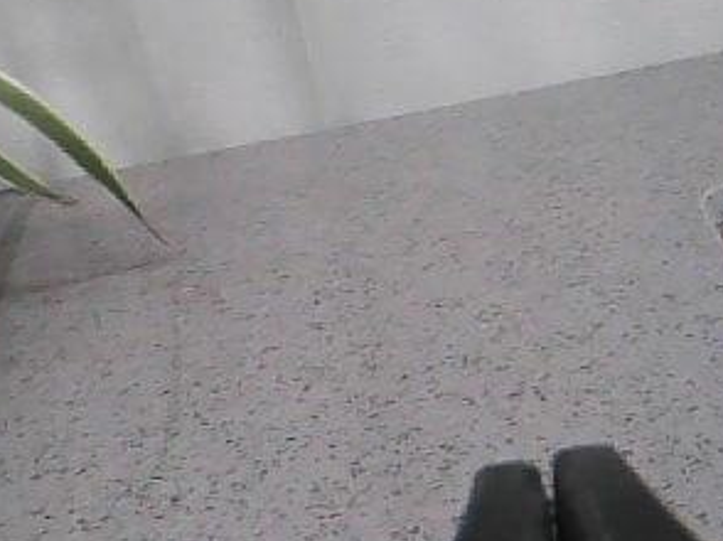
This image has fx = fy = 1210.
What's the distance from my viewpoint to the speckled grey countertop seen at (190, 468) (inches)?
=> 14.5 inches
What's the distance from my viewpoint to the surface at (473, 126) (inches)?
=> 23.4 inches
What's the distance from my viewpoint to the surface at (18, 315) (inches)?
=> 20.1 inches
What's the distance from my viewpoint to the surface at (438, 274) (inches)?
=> 17.8 inches
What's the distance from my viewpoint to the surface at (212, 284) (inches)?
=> 19.4 inches
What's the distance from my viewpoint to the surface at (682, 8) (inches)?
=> 24.0 inches
